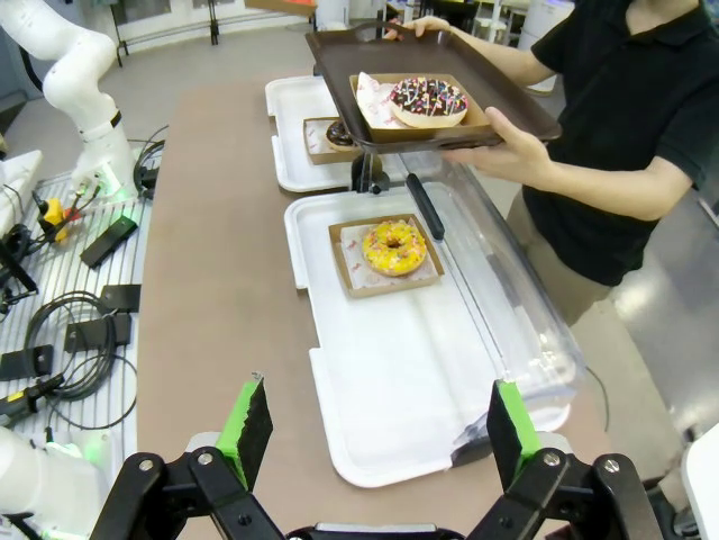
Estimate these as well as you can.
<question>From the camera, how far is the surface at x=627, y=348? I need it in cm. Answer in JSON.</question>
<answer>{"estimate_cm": 153.4}</answer>
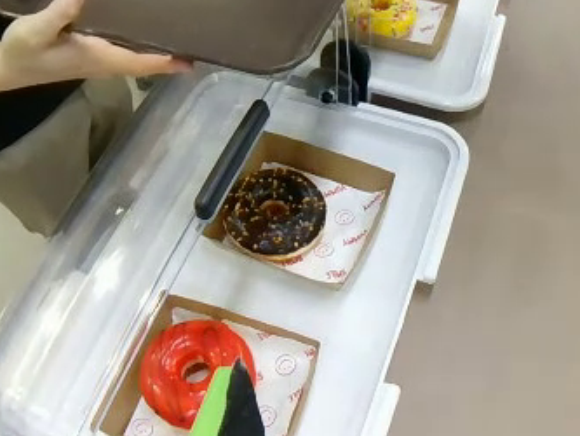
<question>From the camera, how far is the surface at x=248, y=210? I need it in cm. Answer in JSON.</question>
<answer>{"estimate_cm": 56.5}</answer>
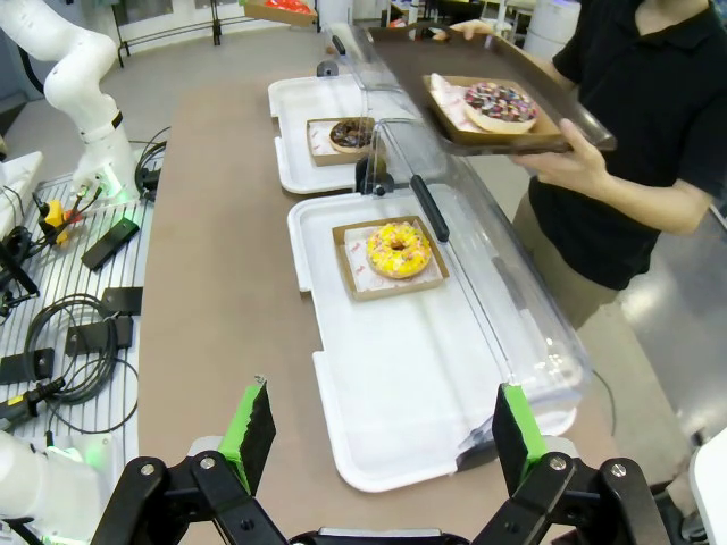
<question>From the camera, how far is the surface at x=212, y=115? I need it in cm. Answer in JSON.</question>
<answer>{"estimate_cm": 89.0}</answer>
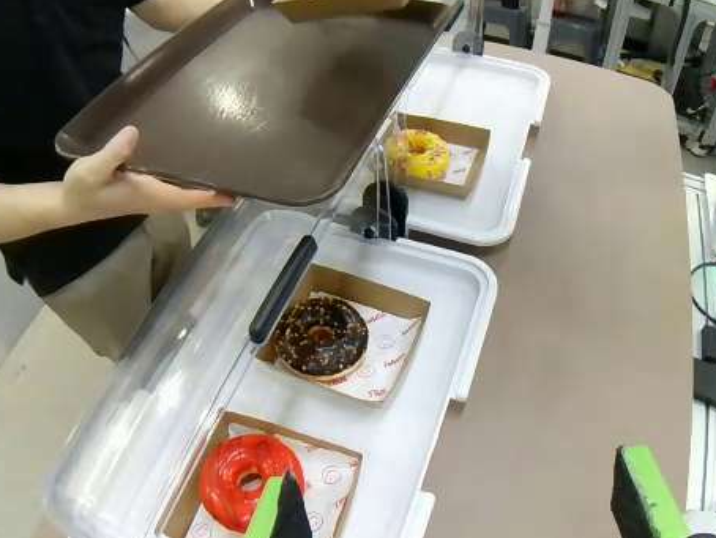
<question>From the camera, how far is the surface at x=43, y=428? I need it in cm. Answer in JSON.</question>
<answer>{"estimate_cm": 145.2}</answer>
